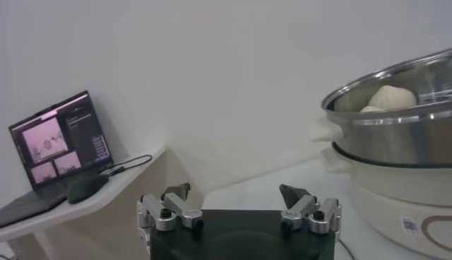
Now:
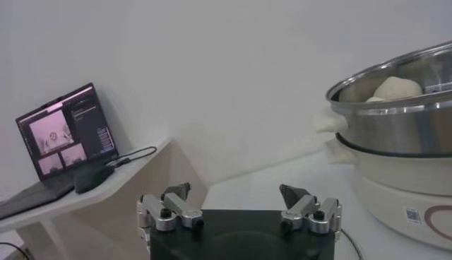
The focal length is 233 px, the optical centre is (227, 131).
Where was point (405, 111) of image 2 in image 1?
[399, 121]
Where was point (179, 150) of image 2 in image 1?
[175, 158]
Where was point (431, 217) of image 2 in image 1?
[428, 228]
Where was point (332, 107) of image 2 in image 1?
[327, 116]
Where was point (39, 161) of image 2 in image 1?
[32, 169]
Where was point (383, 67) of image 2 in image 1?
[377, 76]
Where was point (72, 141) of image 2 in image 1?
[66, 149]
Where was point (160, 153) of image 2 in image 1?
[156, 161]
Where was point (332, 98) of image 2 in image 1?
[327, 107]
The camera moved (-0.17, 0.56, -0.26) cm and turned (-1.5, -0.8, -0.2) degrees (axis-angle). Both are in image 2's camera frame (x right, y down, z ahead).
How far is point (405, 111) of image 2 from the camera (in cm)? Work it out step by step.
In image 1: (399, 121)
Lens distortion: small
With the camera's turn undone = (399, 121) rotated by (1.5, 0.8, 0.2) degrees = (404, 115)
Disparity in y = 115 − 111 = 4 px, too small to triangulate
Estimated depth ≈ 25.4 cm
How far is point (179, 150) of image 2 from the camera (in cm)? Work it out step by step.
In image 1: (175, 158)
Lens distortion: small
With the camera's turn undone = (175, 158) rotated by (1.5, 0.8, 0.2) degrees = (178, 152)
Disparity in y = 152 − 150 = 2 px, too small to triangulate
Estimated depth ≈ 78.2 cm
